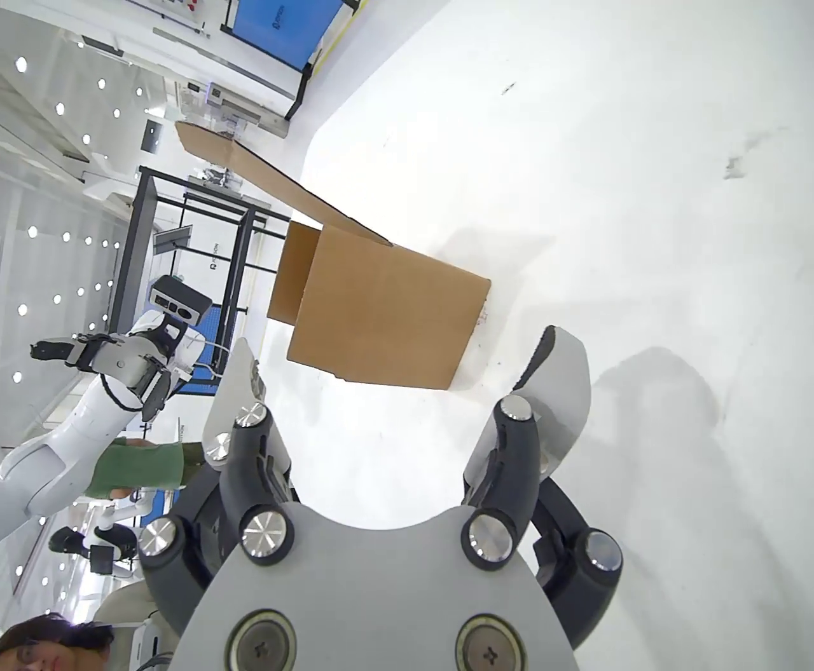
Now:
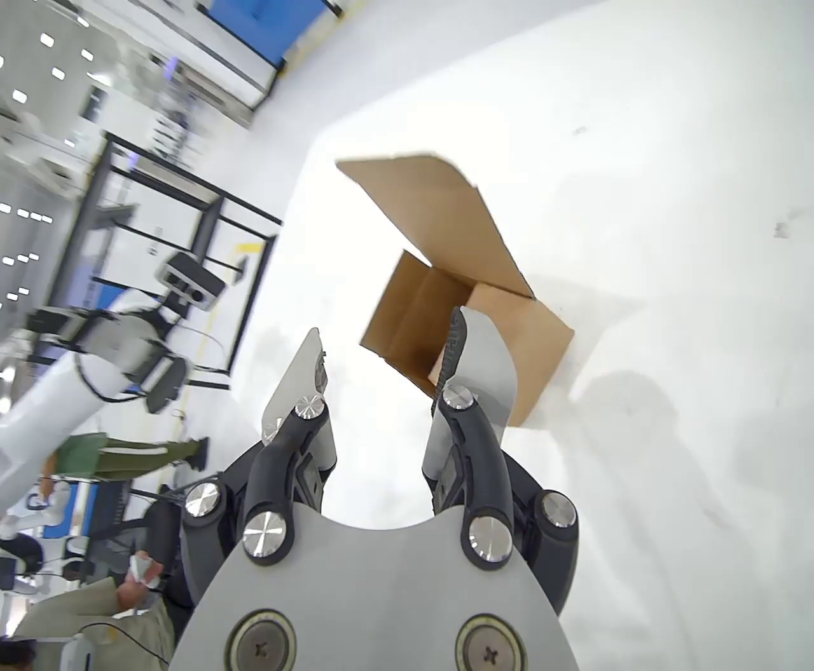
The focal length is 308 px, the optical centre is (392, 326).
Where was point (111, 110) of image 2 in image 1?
[165, 140]
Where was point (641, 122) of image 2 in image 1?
[569, 53]
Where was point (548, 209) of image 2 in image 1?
[477, 182]
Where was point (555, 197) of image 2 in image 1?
[484, 166]
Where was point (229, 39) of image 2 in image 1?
[256, 53]
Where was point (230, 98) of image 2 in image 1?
[264, 111]
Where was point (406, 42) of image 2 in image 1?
[418, 19]
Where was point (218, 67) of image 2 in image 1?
[250, 83]
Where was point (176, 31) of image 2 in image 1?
[207, 56]
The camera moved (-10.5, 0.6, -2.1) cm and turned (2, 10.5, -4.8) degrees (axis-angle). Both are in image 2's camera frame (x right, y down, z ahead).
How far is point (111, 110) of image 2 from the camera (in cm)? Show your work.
Same point in image 1: (165, 140)
Lens distortion: too large to triangulate
Depth ~ 345.1 cm
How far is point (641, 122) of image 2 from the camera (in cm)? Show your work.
Same point in image 1: (569, 53)
Lens distortion: too large to triangulate
Depth ~ 21.4 cm
